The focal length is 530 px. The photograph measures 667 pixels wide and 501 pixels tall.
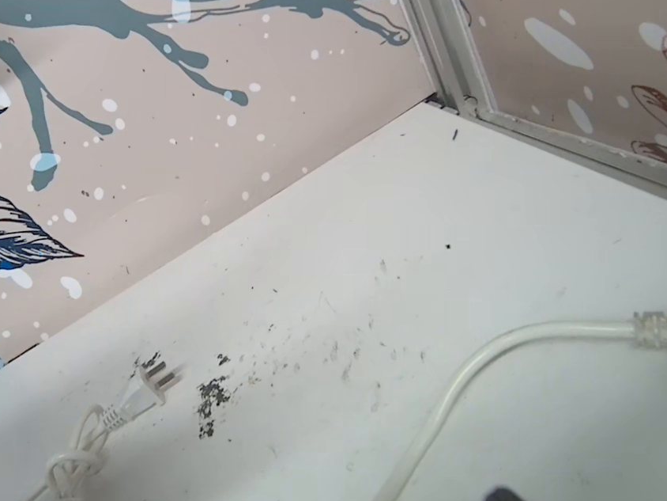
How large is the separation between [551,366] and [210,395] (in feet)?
0.664

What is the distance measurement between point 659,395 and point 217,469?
0.214m

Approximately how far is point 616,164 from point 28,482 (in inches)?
19.27

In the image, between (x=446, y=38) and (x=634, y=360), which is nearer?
(x=634, y=360)

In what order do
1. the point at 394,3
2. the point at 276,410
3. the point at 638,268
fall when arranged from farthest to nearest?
the point at 394,3 > the point at 276,410 > the point at 638,268

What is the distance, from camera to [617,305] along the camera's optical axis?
11.69 inches

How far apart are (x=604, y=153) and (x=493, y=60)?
13.6 cm

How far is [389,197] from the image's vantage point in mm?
452

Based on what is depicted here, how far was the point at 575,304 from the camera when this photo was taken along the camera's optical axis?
0.306 m

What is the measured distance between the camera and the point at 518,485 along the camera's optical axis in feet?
0.817

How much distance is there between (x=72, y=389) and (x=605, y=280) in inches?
15.46

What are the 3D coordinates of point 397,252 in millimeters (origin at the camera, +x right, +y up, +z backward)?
(40, 0, -397)

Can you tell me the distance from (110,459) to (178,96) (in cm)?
32.6

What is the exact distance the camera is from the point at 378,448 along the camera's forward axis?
0.285 meters

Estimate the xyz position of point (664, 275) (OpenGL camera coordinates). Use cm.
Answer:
(15.3, -0.9, -29.9)

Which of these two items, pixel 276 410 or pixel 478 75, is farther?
pixel 478 75

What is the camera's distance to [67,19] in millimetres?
452

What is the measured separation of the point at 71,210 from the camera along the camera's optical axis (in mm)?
521

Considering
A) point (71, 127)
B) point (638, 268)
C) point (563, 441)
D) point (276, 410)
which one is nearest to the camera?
point (563, 441)

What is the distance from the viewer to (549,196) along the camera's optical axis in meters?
0.377

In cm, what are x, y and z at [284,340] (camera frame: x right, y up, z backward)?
(-3.7, -5.7, -37.3)

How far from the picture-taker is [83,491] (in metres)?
0.339

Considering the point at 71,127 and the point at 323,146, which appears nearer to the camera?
the point at 71,127
